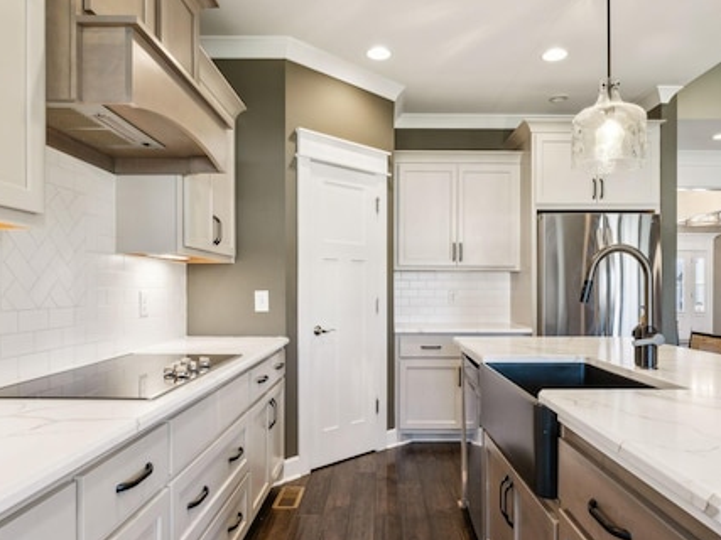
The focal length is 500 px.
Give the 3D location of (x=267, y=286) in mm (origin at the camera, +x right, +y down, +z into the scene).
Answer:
(-551, 103, 3025)

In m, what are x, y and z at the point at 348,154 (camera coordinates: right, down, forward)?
(-0.07, -0.76, 3.40)

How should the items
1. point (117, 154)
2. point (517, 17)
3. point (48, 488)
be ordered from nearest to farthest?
point (48, 488) → point (117, 154) → point (517, 17)

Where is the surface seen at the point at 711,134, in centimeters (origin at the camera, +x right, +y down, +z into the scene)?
(300, -115, 420)

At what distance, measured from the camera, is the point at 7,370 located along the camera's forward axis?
63.8 inches

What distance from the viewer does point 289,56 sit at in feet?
10.4

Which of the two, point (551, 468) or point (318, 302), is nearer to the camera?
point (551, 468)

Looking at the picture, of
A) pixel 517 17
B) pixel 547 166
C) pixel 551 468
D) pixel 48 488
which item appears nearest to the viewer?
pixel 48 488

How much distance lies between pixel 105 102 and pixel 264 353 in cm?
130

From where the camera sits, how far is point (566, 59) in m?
3.34

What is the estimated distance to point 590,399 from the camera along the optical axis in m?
1.15

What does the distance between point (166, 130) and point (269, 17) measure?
142 centimetres

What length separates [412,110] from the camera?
427 cm

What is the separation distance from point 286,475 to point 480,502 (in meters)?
1.33

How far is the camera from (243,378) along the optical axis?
2.14 m

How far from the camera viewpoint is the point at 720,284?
1017cm

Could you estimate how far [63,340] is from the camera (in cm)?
191

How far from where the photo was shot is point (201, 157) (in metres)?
2.15

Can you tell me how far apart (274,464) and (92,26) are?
83.7 inches

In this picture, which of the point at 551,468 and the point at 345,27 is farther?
the point at 345,27

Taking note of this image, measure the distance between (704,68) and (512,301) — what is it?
2130 millimetres

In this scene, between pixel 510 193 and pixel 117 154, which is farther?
pixel 510 193

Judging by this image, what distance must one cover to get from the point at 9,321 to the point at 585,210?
3566mm
